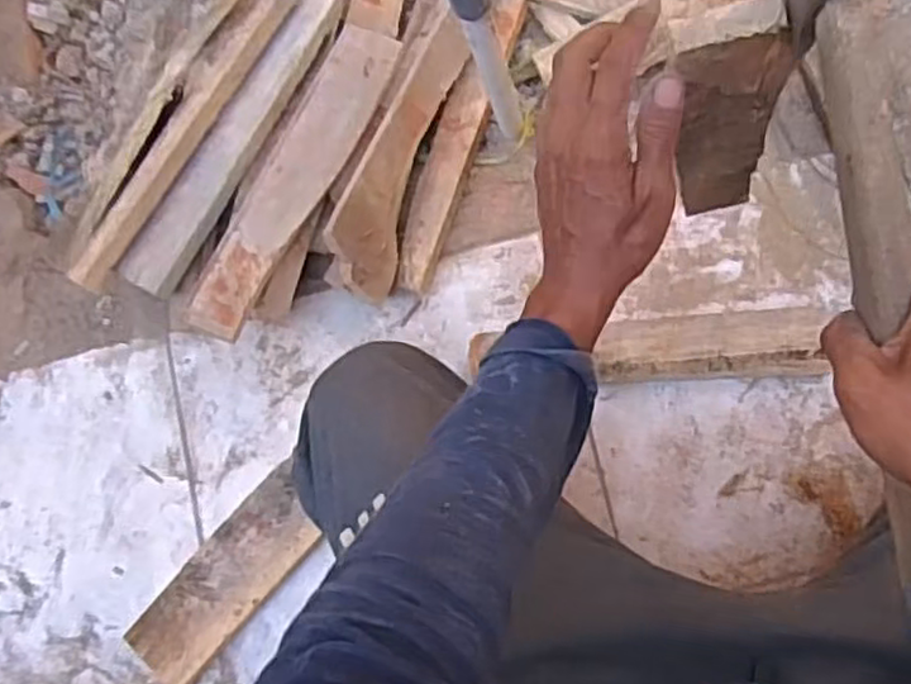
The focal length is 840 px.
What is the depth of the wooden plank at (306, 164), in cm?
80.4
